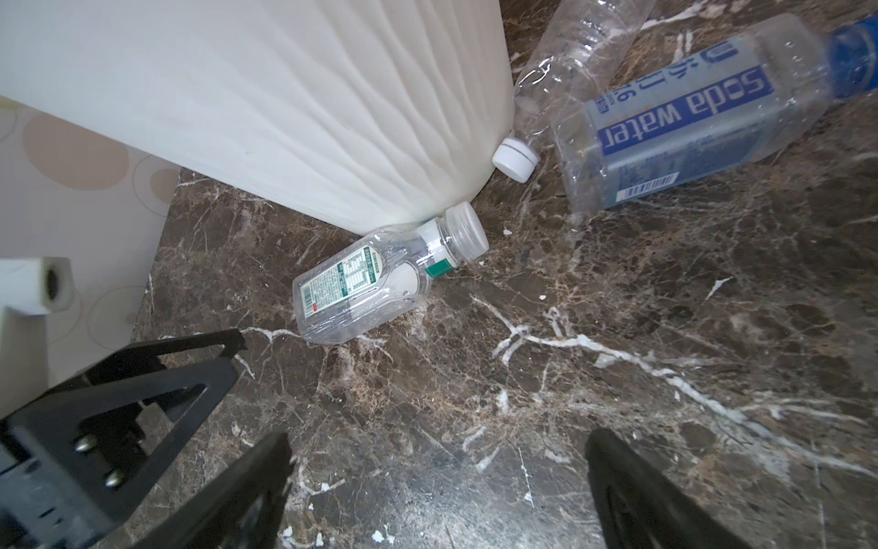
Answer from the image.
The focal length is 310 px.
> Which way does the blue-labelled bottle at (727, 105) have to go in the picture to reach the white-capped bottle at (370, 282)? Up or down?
Down.
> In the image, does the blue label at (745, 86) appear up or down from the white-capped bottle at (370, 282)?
Up.
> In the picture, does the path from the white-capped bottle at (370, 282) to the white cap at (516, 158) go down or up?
Up.
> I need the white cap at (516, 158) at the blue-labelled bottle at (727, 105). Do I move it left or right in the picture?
Right.
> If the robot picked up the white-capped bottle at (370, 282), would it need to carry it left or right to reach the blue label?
Right.
